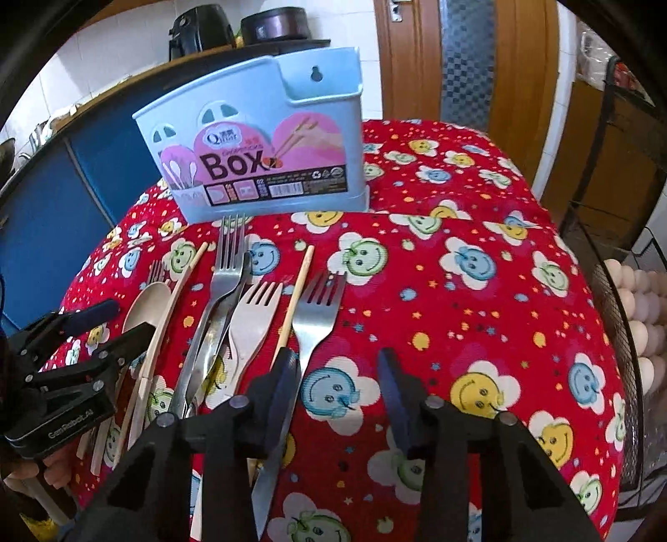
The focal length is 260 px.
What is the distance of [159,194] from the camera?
1.069 ft

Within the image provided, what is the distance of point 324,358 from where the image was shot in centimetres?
13.0

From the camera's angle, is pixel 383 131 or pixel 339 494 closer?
pixel 339 494

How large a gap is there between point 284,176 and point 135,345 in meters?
0.161

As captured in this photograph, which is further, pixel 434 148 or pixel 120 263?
pixel 434 148

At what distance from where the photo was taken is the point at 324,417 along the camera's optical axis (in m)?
0.111

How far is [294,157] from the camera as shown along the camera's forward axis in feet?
0.540

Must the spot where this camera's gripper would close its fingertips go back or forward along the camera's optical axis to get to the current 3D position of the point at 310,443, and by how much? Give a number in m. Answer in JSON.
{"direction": "back", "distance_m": 0.026}

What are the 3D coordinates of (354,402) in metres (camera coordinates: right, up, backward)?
(0.010, -0.053, -0.113)

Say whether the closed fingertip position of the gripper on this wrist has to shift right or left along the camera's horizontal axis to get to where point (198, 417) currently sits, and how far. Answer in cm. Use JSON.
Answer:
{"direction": "left", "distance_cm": 4.7}

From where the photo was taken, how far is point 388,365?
0.331 ft

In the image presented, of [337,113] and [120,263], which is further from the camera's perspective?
[120,263]

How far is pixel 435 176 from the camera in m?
0.240

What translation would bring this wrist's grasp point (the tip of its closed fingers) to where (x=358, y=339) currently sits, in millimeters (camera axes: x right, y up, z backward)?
(12, 10, -4)

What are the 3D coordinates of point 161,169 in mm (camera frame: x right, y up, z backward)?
(-160, 111, -177)

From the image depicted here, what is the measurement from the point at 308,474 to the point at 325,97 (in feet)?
0.684

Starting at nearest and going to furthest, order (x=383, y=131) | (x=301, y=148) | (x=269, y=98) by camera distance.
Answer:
(x=269, y=98), (x=301, y=148), (x=383, y=131)

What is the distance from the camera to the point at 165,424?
61 millimetres

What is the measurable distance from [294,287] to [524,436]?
145mm

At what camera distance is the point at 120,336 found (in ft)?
0.390

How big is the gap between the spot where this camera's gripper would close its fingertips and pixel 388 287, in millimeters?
53

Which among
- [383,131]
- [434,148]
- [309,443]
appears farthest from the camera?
[383,131]

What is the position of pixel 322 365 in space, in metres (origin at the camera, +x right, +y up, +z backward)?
(-0.006, -0.039, -0.128)

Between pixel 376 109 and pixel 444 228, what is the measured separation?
1314mm

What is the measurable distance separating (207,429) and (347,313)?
97mm

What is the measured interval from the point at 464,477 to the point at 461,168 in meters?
0.295

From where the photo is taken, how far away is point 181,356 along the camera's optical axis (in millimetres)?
140
